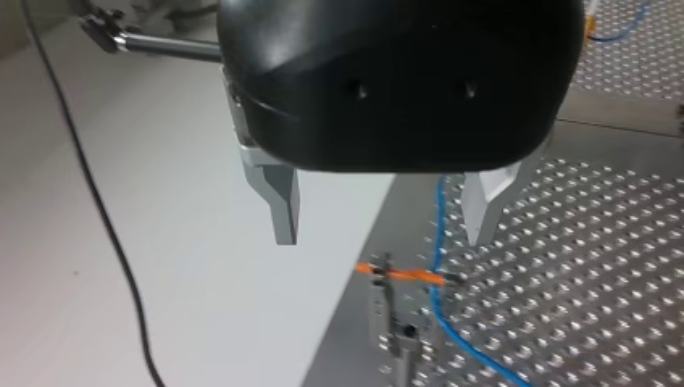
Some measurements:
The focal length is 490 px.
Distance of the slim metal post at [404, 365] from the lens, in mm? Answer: 222 mm
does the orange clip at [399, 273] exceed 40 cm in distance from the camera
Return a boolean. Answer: false
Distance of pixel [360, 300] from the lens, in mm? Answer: 365 mm
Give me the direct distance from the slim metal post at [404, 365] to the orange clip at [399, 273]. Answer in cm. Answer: 6.3 cm
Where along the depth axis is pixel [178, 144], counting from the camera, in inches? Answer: 64.0 in
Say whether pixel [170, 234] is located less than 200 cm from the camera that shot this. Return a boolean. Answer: true
